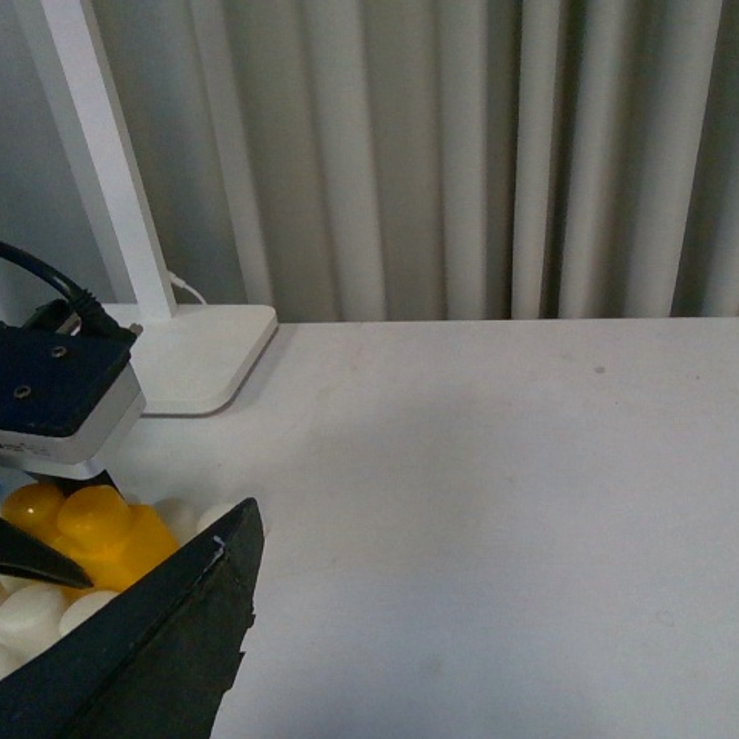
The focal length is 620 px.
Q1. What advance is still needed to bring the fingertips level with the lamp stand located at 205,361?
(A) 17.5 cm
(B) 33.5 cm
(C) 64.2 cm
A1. (B)

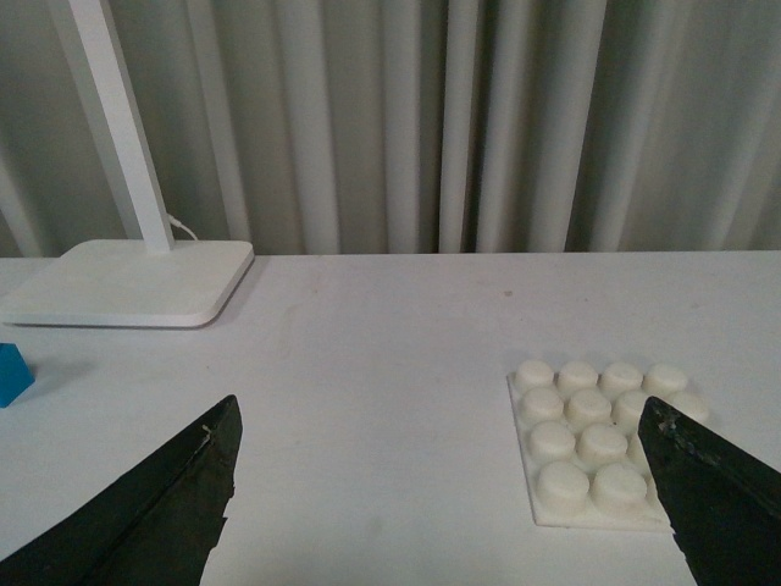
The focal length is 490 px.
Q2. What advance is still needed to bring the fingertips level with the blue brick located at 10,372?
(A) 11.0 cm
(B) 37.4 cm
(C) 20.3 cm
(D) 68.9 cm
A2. (C)

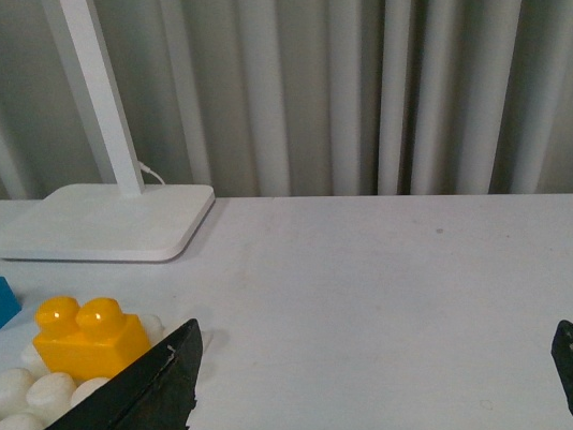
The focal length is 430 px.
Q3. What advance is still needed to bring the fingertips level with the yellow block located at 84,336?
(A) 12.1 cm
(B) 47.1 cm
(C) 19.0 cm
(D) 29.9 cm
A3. (A)

